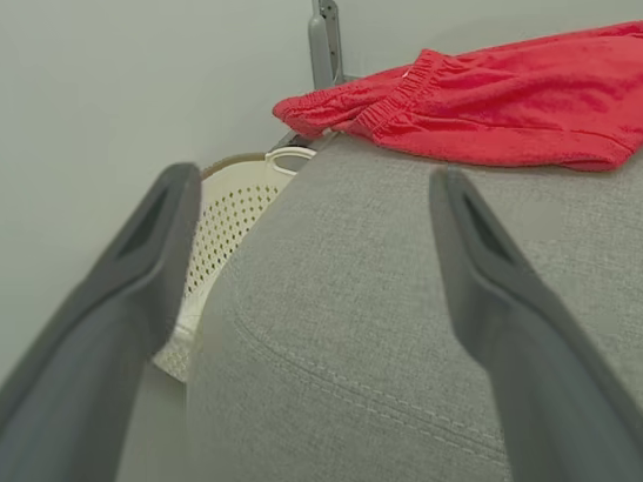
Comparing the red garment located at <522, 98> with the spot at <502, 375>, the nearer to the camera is the spot at <502, 375>.
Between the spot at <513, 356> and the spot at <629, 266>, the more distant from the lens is the spot at <629, 266>.
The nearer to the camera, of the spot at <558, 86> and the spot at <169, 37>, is the spot at <558, 86>.
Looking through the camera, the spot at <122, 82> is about 61.3 cm away.
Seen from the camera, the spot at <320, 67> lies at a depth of 99.3 cm.
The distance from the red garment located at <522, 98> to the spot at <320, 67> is 67.2 cm.
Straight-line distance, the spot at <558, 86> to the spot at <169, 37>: 47.3 cm.
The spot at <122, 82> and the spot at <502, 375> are 61.7 cm apart.
